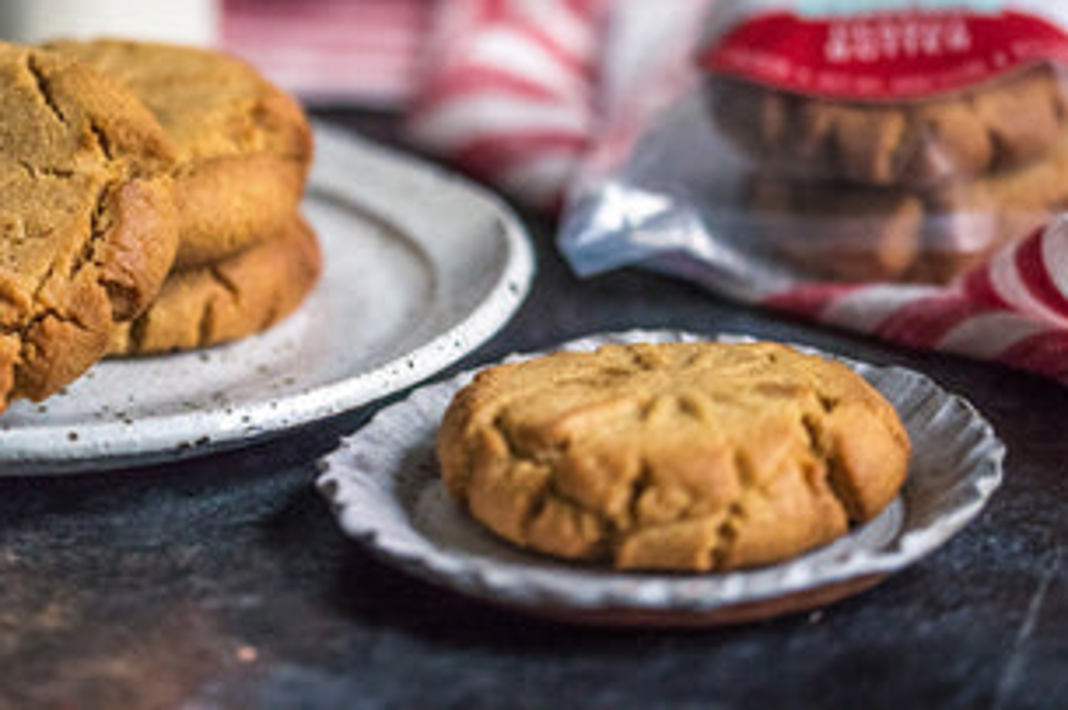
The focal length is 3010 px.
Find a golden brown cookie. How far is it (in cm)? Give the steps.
Pixel: (674, 452)
Edges: (439, 452), (908, 452)
Apparent span = 908 - 439 = 469 px
True span ~ 7.0 cm
Distance = focal length * true span / apparent span = 3010 * 7.0 / 469 = 44.9 cm
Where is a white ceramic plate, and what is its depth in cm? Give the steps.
Pixel: (572, 592)
Edges: (341, 522), (978, 508)
Apparent span = sqrt((978 - 341)**2 + (522 - 508)**2) = 637 px
True span ~ 9.7 cm
Distance = focal length * true span / apparent span = 3010 * 9.7 / 637 = 45.8 cm
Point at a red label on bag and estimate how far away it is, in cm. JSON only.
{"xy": [894, 29], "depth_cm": 59.6}
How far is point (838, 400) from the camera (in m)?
0.466
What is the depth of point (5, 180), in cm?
49.3
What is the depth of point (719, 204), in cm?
60.3
